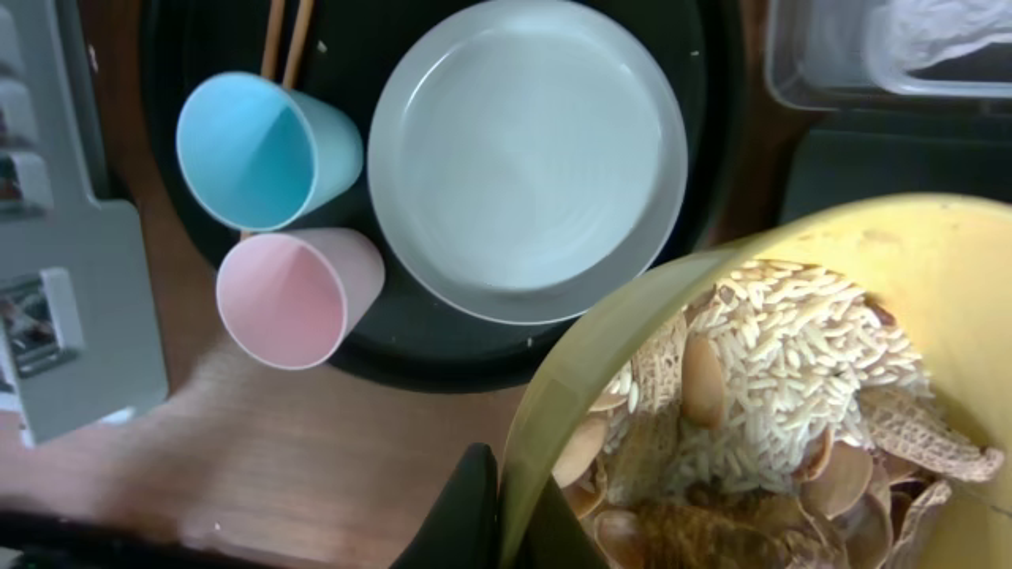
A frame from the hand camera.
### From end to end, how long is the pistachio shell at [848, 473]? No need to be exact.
20 mm

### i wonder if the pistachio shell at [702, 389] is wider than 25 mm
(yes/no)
No

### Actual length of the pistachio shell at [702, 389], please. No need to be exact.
24 mm

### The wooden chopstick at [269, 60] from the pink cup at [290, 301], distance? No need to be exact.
151 mm

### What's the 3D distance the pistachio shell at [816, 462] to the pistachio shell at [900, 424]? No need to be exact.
28 mm

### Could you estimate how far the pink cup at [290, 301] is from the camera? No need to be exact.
307 mm

